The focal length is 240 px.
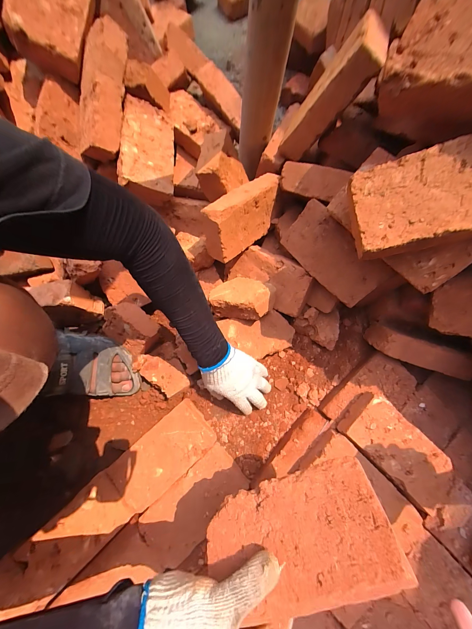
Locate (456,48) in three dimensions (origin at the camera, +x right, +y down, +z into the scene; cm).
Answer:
(23.2, -27.9, 25.2)

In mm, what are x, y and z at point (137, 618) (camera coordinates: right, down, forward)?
(-91, 283, 223)

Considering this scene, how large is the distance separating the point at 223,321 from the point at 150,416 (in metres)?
0.272

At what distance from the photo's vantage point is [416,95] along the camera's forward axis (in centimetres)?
28.0

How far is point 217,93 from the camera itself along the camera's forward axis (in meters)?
0.598

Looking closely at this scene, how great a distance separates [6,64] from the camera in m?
0.443

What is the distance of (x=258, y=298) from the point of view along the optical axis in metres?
0.456

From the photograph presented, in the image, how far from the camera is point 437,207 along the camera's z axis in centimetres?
27.5

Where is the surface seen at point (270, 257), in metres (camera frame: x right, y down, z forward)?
(0.073, -0.121, 0.504)

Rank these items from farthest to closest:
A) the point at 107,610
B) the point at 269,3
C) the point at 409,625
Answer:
the point at 409,625, the point at 269,3, the point at 107,610

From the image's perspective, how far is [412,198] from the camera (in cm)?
28.2

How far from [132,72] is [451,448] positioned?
998 millimetres

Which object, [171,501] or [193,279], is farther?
[171,501]

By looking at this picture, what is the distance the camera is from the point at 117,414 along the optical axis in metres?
0.531

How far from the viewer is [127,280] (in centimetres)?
52.1

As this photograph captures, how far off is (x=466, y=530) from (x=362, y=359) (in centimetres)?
32.8

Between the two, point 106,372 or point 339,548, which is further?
point 106,372

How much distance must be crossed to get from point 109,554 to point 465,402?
778mm

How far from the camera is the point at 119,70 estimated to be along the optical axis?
1.339ft

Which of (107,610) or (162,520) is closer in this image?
(107,610)

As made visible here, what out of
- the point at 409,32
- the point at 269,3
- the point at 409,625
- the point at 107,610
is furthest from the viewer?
the point at 409,625

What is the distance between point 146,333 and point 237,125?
1.787ft

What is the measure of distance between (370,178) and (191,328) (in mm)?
312
